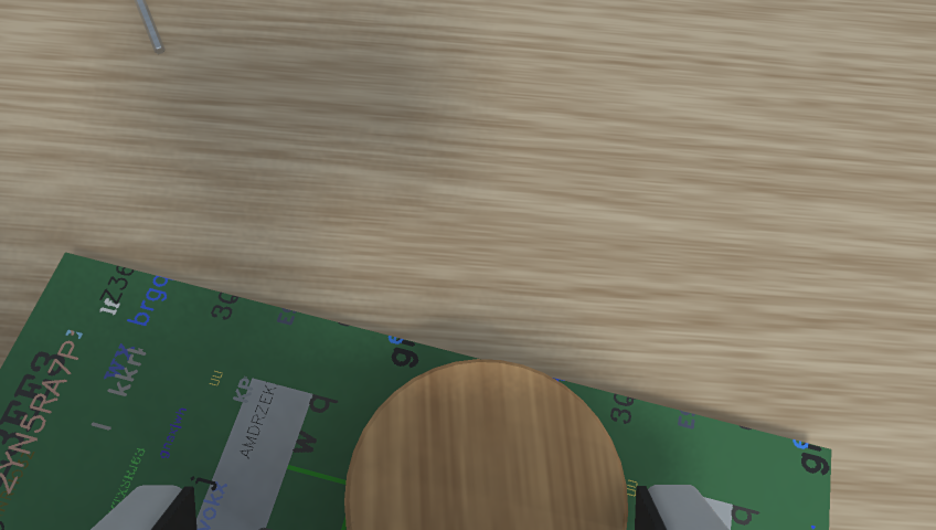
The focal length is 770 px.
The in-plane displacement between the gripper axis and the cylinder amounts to 1.2cm to the right and 0.7cm up.
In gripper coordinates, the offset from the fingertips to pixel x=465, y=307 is 0.8cm to the right, 2.1cm up and 6.4cm forward.
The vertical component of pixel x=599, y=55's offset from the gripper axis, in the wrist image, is 8.7cm up.
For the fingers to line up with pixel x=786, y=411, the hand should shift 8.7cm to the right.
